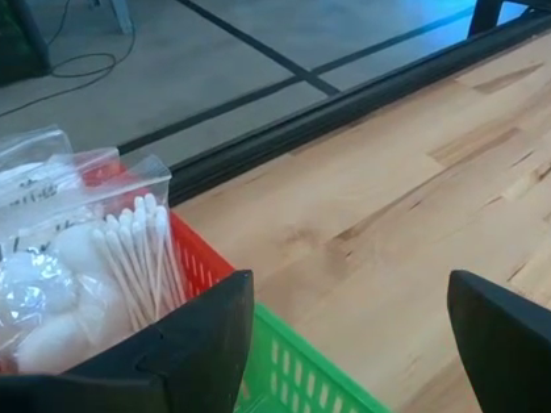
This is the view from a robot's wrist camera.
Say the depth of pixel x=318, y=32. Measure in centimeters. 261.8 cm
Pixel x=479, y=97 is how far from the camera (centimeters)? 38.9 cm
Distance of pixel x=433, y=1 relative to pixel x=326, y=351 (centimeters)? 322.0 cm
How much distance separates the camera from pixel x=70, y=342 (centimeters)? 18.8 cm
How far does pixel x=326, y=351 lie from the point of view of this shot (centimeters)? 22.4 cm
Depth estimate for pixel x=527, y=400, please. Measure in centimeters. 6.9 cm
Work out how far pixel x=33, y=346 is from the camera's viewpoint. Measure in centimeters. 18.4 cm
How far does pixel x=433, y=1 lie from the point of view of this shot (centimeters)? 286.4 cm
